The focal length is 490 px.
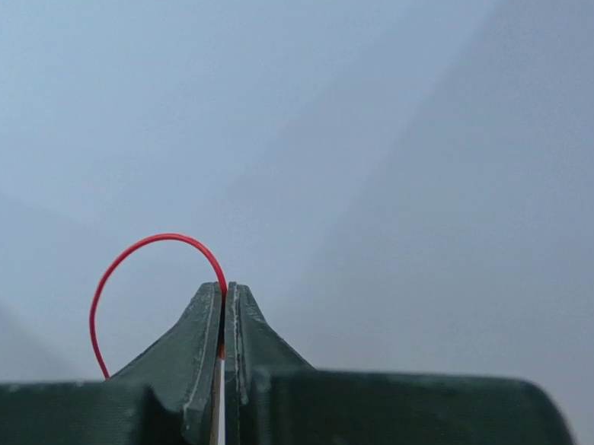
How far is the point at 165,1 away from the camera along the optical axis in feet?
1.942

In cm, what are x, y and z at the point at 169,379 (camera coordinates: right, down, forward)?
(-2.0, 2.5, 7.6)

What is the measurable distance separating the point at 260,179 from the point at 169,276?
0.667 feet

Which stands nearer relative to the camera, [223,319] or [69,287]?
[223,319]

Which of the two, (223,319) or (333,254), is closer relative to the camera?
(223,319)

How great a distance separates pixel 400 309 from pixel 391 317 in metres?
0.017

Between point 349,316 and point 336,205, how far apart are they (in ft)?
0.537

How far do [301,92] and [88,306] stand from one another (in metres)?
0.459

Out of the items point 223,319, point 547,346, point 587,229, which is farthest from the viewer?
point 547,346

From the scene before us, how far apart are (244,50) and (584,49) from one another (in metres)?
0.364

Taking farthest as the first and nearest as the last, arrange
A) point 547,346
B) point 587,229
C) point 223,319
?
1. point 547,346
2. point 587,229
3. point 223,319

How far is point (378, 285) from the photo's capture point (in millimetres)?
681

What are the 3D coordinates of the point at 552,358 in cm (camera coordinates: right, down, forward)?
(33.0, 18.0, 69.2)

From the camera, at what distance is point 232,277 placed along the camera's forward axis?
2.286 feet

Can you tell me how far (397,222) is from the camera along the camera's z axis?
650 mm

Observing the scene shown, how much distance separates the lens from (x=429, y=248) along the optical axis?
0.657m

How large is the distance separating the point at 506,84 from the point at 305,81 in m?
0.221

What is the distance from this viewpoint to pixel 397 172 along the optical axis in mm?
630

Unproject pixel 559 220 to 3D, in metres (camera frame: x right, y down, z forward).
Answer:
(0.304, -0.002, 0.629)

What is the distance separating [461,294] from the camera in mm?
674

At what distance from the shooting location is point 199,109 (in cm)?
62.8

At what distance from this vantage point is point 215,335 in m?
0.101
